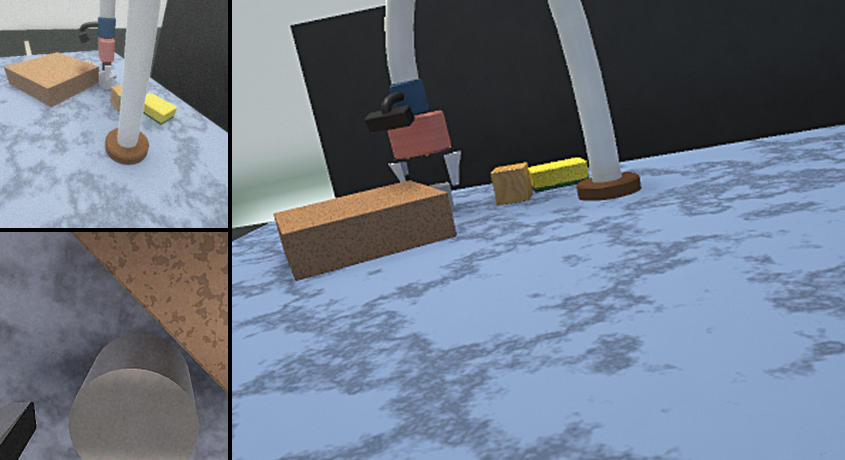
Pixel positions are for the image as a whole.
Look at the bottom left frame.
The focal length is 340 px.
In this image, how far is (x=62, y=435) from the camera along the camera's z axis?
0.17 metres

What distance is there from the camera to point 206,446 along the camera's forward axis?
6.33 inches

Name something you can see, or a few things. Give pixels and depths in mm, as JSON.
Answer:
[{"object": "cylinder", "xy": [136, 410], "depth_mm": 114}]

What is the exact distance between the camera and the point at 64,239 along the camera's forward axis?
0.461ft

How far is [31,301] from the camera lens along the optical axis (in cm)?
15.0

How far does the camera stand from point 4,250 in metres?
0.14

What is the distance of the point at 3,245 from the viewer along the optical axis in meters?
0.14
